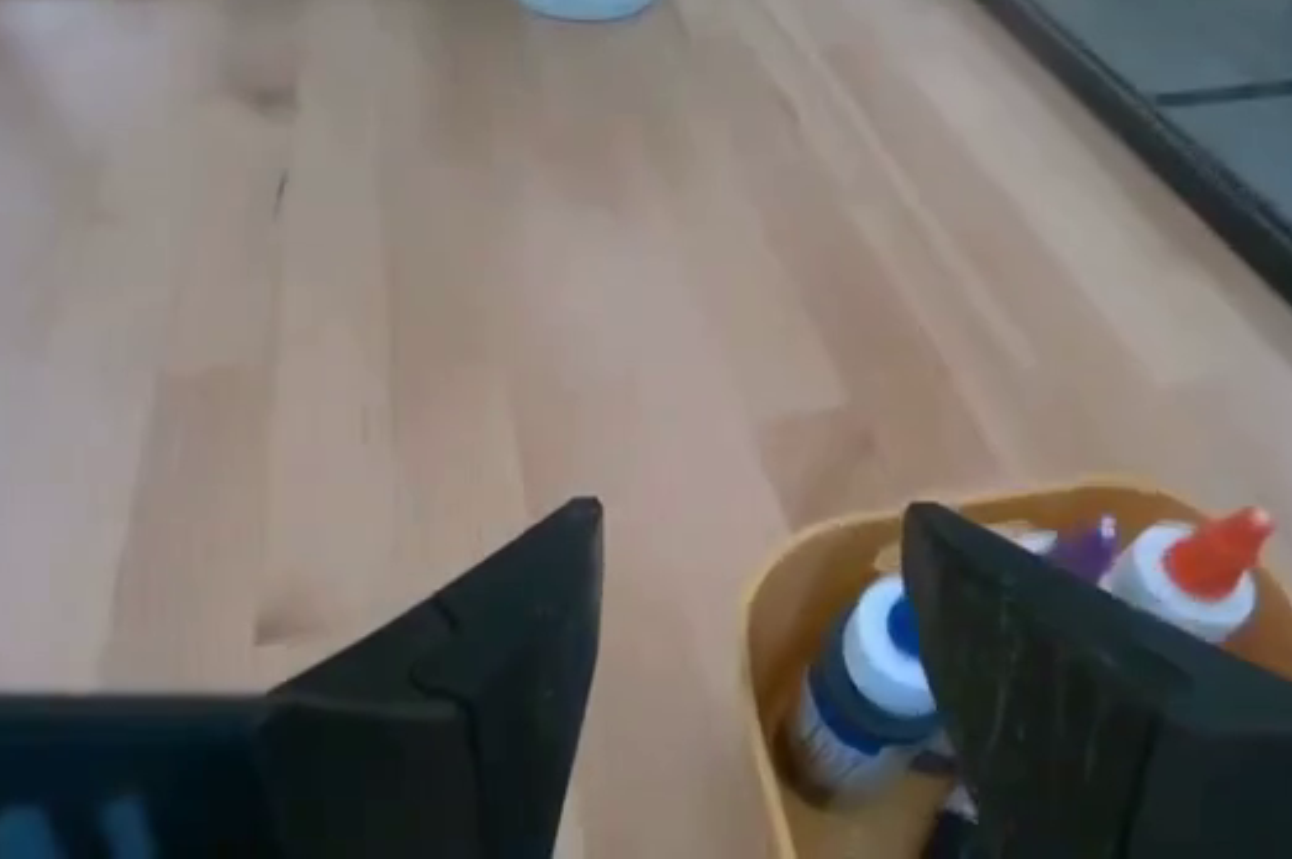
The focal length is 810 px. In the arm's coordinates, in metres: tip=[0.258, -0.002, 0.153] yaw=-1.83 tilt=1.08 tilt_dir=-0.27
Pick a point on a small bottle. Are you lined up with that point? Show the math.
Small bottle: at (1179, 573)
Where the gripper would land if it went straight down: (700, 849)
Gap right in the image ≈ 0.108 m
Gap up in the image ≈ 0.038 m
Image right, in the arm's axes = (cos(yaw), sin(yaw)) = (cos(-1.83), sin(-1.83)) = (-0.256, -0.967)
Image up, in the arm's axes = (-sin(yaw), cos(yaw)) = (0.967, -0.256)
Move = gap right × image right + gap up × image up = 0.108 × (-0.256, -0.967) + 0.038 × (0.967, -0.256) = (0.009, -0.114) m
Goal = tip + move = (0.258, -0.002) + (0.009, -0.114) = (0.267, -0.116) m
Length of the move = √(0.009² + (-0.114)²) = 0.114 m
Lined up (within 0.02 m)? 0.114 ≥ 0.02, so no
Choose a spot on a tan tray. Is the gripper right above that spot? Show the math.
Tan tray: at (811, 583)
Where the gripper would land if it went straight down: (700, 849)
Gap right in the image ≈ 0.028 m
Gap up in the image ≈ 0.052 m
Image right, in the arm's axes = (cos(yaw), sin(yaw)) = (cos(-1.83), sin(-1.83)) = (-0.256, -0.967)
Image up, in the arm's axes = (-sin(yaw), cos(yaw)) = (0.967, -0.256)
Move = gap right × image right + gap up × image up = 0.028 × (-0.256, -0.967) + 0.052 × (0.967, -0.256) = (0.043, -0.040) m
Goal = tip + move = (0.258, -0.002) + (0.043, -0.040) = (0.301, -0.042) m
Length of the move = √(0.043² + (-0.040)²) = 0.059 m
Lined up (within 0.02 m)? 0.059 ≥ 0.02, so no
